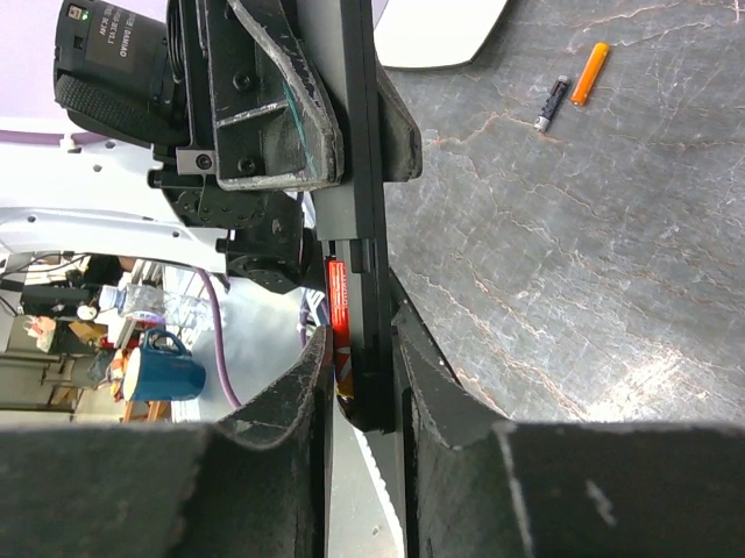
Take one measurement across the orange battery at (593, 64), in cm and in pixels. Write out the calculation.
True span ≈ 4.5 cm
Edges: (576, 103), (604, 43)
Span in the image = √((604 - 576)² + (103 - 43)²) = 66 px
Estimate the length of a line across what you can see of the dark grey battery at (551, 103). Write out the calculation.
True span ≈ 4.3 cm
Edges: (539, 130), (565, 77)
Span in the image = √((565 - 539)² + (130 - 77)²) = 59 px
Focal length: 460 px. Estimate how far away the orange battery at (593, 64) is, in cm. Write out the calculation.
Distance from the camera = focal length × true span / span in the image = 460 × 4.5 / 66 = 31.4 cm
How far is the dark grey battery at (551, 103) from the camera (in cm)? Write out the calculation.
Distance from the camera = focal length × true span / span in the image = 460 × 4.3 / 59 = 33.5 cm
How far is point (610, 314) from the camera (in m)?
0.284
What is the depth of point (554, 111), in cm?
34.7
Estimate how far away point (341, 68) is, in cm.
11.4
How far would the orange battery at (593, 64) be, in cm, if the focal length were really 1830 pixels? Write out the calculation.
Distance from the camera = focal length × true span / span in the image = 1830 × 4.5 / 66 = 124.8 cm
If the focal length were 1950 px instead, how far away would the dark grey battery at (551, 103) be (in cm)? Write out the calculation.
Distance from the camera = focal length × true span / span in the image = 1950 × 4.3 / 59 = 142.1 cm
